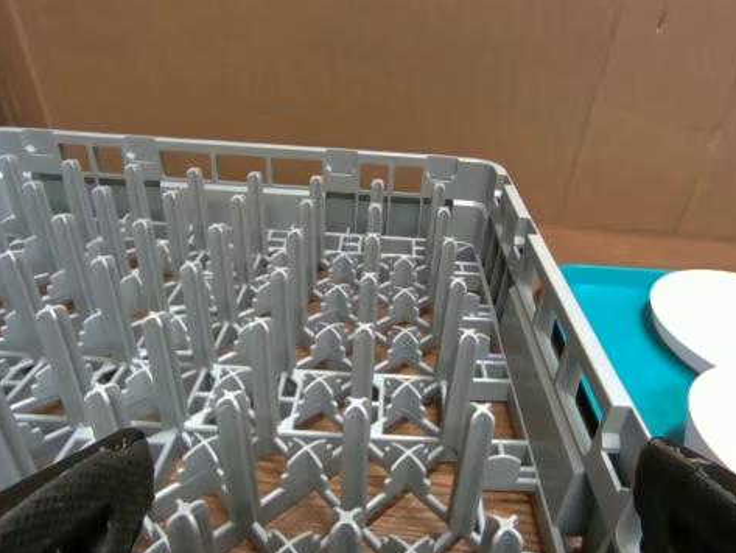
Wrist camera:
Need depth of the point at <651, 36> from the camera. Its depth is about 49.0cm.
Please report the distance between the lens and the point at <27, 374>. Depth: 32.6cm.
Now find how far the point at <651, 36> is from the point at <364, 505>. About 51.7cm, straight-line.
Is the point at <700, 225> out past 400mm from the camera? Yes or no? Yes.
